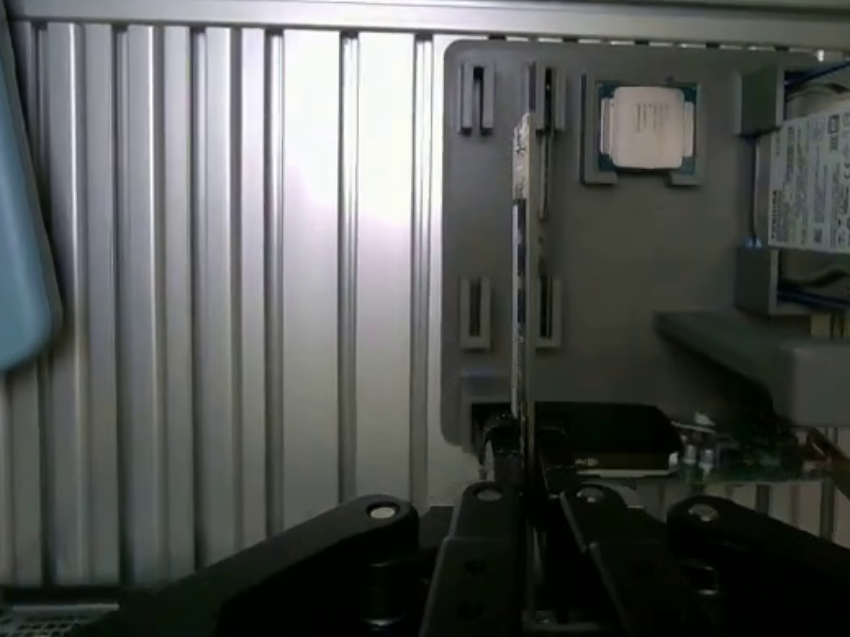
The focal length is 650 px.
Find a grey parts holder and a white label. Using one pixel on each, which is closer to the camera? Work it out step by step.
Grey parts holder: pixel (642, 244), depth ≈ 34.8 cm
White label: pixel (818, 179), depth ≈ 28.6 cm
Compare the depths: 28.6 < 34.8
Answer: white label
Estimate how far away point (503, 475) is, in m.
0.122
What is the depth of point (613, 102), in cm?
33.2
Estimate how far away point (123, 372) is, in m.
0.342
